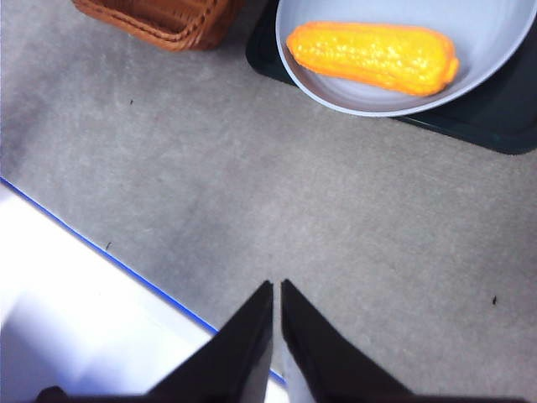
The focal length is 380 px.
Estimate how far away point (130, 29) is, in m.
0.368
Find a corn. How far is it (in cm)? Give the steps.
Location: (373, 57)
Edge pixels: (290, 33), (457, 70)
Size in pixels = sqrt((457 - 290)^2 + (70 - 33)^2) = 171 px
Physical size ≈ 13.5 cm
Depth = focal length * physical size / size in pixels = 380 * 13.5 / 171 = 30.0 cm
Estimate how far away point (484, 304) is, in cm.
26.2
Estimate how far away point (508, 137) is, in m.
0.273
